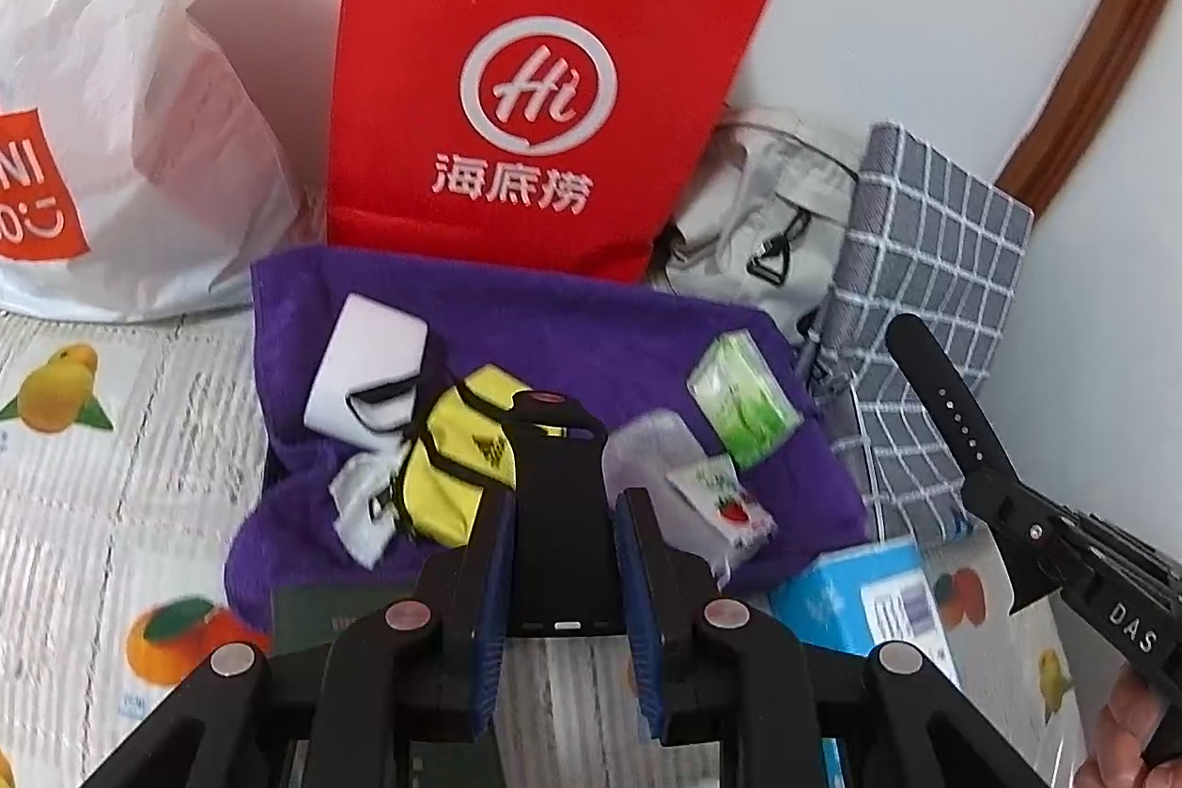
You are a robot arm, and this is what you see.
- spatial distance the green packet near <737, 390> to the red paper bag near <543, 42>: 23.6 centimeters
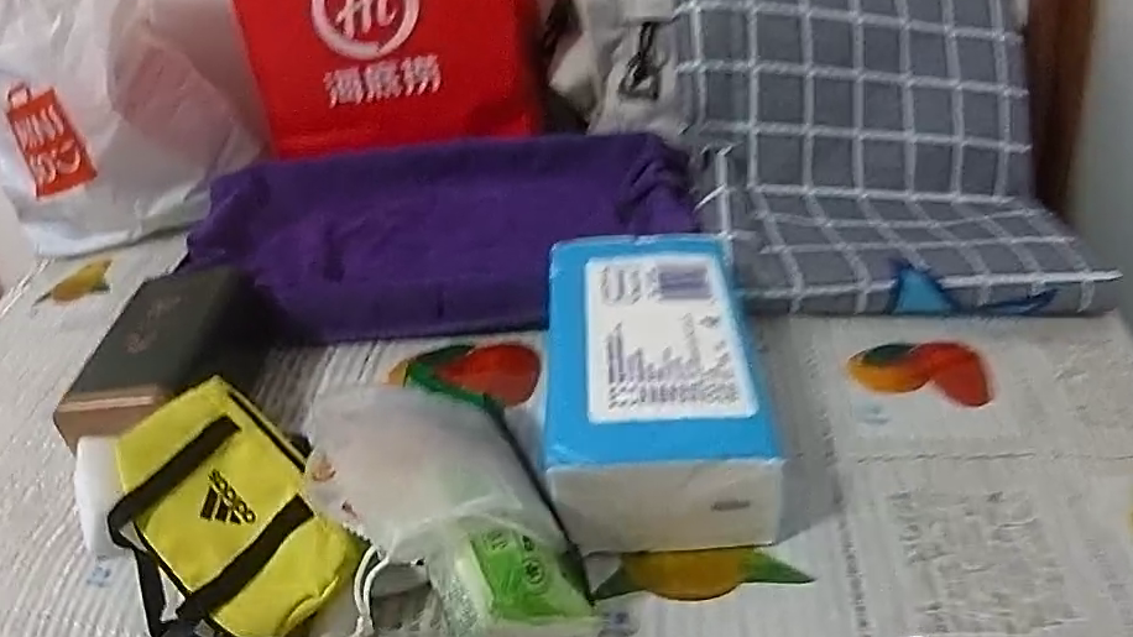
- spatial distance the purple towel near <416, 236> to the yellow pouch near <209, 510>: 29.7 centimeters
